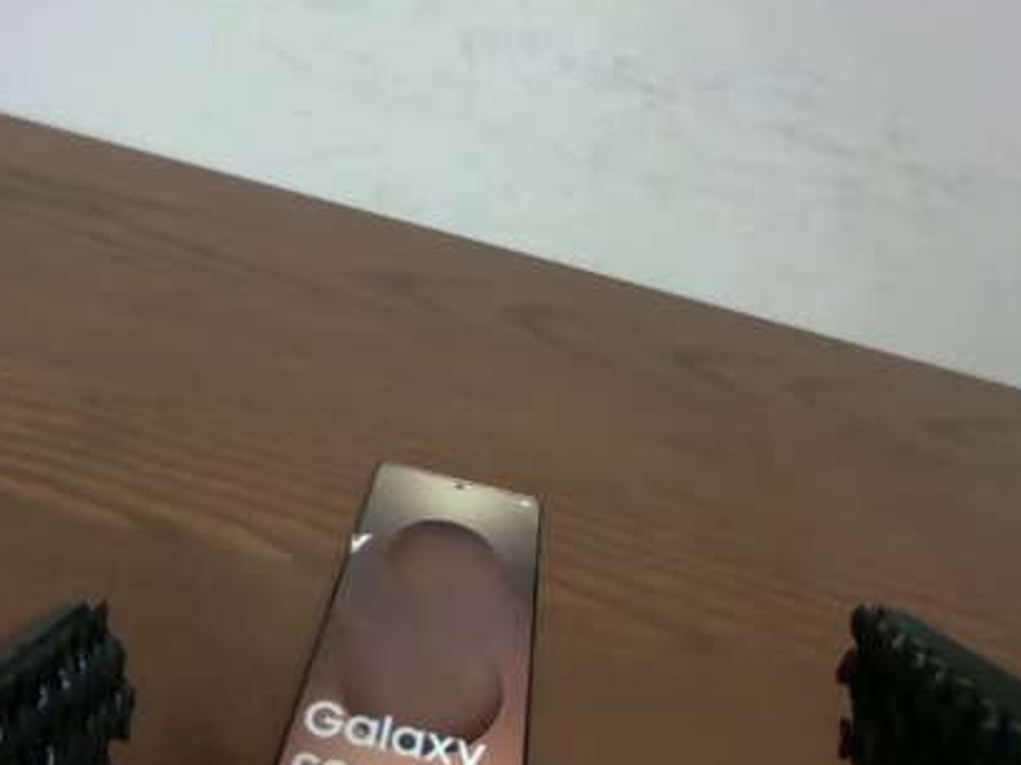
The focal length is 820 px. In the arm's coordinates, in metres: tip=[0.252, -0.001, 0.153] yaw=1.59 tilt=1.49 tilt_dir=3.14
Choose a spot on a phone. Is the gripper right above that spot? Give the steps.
Phone: at (406, 731)
Spot straight below the gripper: below the image
Offset right in the image ≈ 0.016 m
Offset up in the image ≈ 0.099 m
Image right, in the arm's axes = (cos(yaw), sin(yaw)) = (cos(1.59), sin(1.59)) = (-0.019, 1.000)
Image up, in the arm's axes = (-sin(yaw), cos(yaw)) = (-1.000, -0.019)
Move = offset right * image right + offset up * image up = 0.016 * (-0.019, 1.000) + 0.099 * (-1.000, -0.019) = (-0.099, 0.014) m
Target = tip + move = (0.252, -0.001) + (-0.099, 0.014) = (0.153, 0.013) m
Distance to move = sqrt((-0.099)^2 + 0.014^2) = 0.100 m
Lined up (within 0.02 m)? 0.100 >= 0.02, so no
